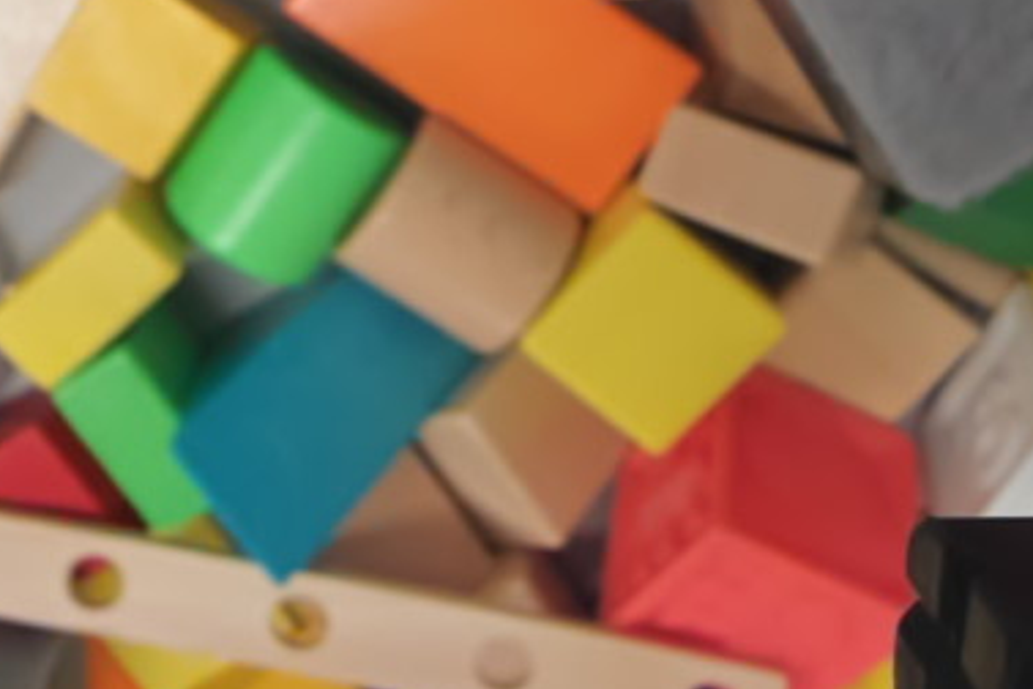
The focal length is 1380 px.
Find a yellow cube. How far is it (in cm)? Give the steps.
Position in the image: (654, 323)
Opposite edges: (575, 268), (727, 389)
Apparent size = sqrt((727 - 575)**2 + (389 - 268)**2) = 194 px
True size ~ 4.6 cm
Depth = focal length * true size / apparent size = 1380 * 4.6 / 194 = 32.7 cm
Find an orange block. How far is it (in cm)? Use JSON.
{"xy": [471, 23], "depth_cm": 31.9}
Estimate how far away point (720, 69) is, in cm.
32.9
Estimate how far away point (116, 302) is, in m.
0.32
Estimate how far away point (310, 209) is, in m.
0.32
